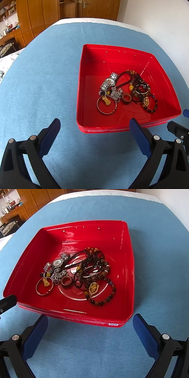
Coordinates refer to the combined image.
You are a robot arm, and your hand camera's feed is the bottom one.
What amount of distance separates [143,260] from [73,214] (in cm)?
39.3

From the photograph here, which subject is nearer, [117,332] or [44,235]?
[117,332]

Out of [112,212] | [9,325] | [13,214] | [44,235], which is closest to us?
[9,325]

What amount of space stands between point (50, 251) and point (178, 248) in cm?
42.2

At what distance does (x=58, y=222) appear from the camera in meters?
0.40

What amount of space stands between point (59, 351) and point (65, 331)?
0.04 meters

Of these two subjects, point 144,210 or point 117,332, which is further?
point 144,210

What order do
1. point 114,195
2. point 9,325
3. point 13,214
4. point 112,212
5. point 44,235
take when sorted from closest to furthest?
point 9,325 → point 44,235 → point 112,212 → point 114,195 → point 13,214

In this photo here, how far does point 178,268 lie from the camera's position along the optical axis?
0.734ft

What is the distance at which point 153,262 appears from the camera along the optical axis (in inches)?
9.41

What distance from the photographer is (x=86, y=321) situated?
0.16m

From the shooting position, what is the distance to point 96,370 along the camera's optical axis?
0.14m

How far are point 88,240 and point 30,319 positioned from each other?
261 mm

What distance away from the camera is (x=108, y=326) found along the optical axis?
0.560 feet

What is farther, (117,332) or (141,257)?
(141,257)

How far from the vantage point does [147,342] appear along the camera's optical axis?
0.07 metres

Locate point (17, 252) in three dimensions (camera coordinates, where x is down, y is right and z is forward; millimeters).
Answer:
(-129, -317, 339)

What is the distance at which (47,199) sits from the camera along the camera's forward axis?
1504 millimetres

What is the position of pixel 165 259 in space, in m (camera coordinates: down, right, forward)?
(-0.065, 0.196, 0.240)

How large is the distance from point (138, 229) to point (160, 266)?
0.553ft

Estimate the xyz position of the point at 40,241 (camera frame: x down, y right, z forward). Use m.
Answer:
(-0.123, -0.157, 0.268)

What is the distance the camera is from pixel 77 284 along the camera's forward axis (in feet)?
0.72

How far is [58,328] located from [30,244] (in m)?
0.22
